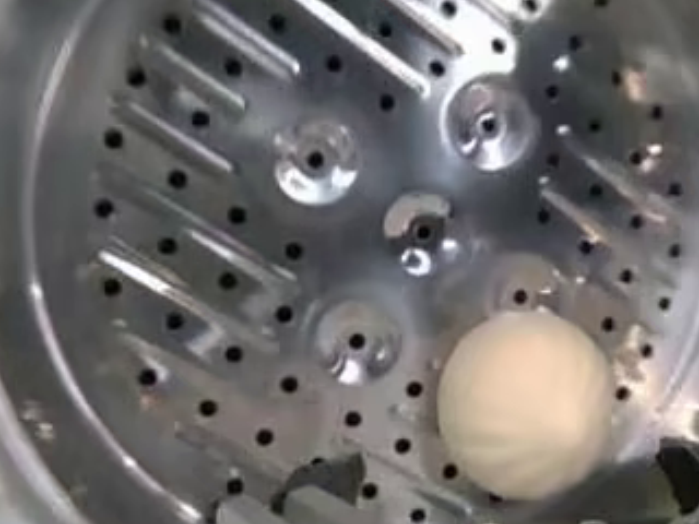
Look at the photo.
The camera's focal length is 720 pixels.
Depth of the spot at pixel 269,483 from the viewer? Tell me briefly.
Depth: 29.1 cm.

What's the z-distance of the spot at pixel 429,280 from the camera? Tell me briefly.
Its depth is about 29.5 cm.

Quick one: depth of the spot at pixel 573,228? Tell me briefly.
The spot at pixel 573,228 sits about 30.3 cm away.

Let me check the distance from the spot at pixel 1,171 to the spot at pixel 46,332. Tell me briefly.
Somewhere around 6.1 cm.

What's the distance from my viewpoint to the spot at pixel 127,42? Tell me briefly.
I'd estimate 27.2 cm.

